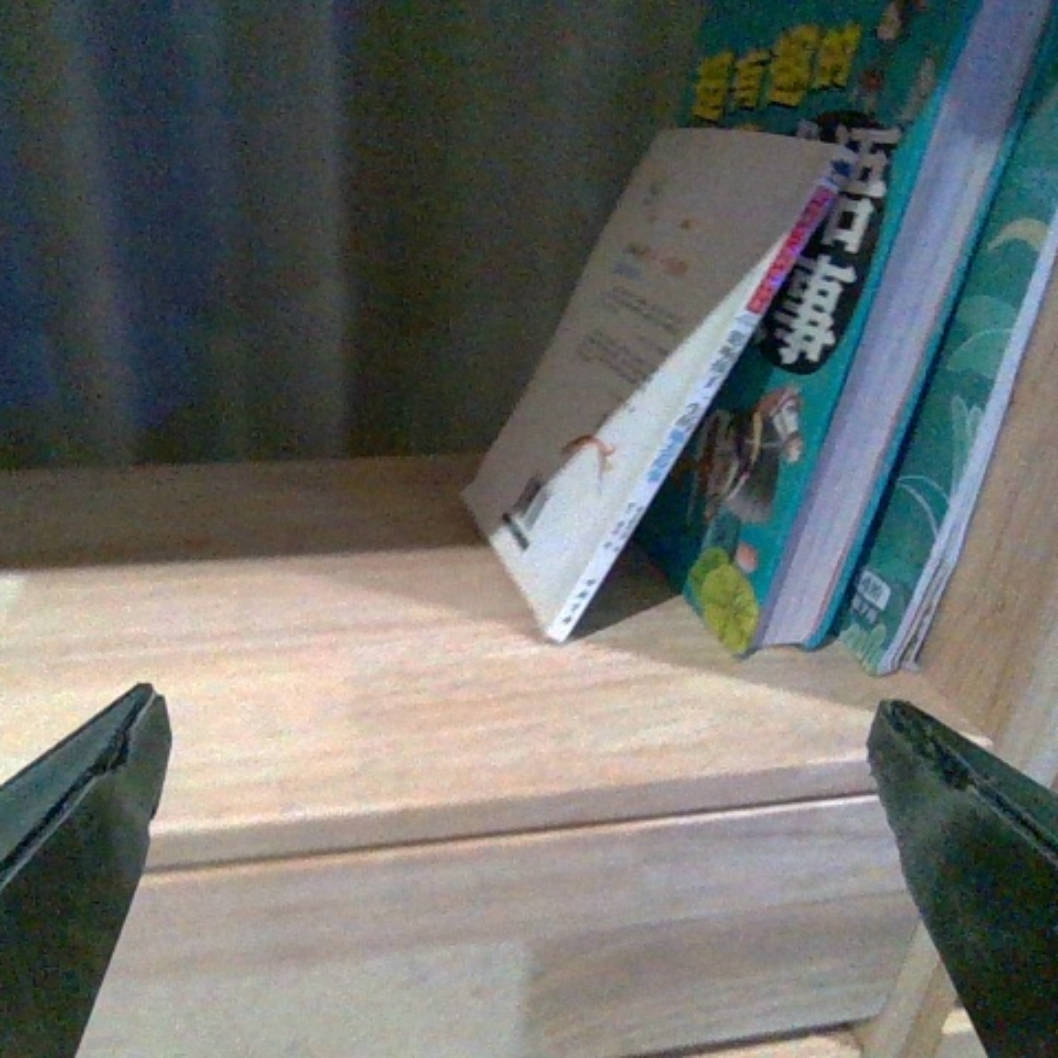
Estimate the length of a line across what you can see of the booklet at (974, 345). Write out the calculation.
Actual span ≈ 2.4 cm
Endpoints: (946, 335), (1019, 361)
Apparent span = √((1019 - 946)² + (361 - 335)²) = 77 px
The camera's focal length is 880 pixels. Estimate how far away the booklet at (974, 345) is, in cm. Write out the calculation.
Depth = focal length × actual span / apparent span = 880 × 2.4 / 77 = 27.4 cm
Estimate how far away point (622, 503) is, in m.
0.34
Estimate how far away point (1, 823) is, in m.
0.07
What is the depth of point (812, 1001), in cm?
35.8
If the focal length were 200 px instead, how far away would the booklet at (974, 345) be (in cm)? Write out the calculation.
Depth = focal length × actual span / apparent span = 200 × 2.4 / 77 = 6.2 cm
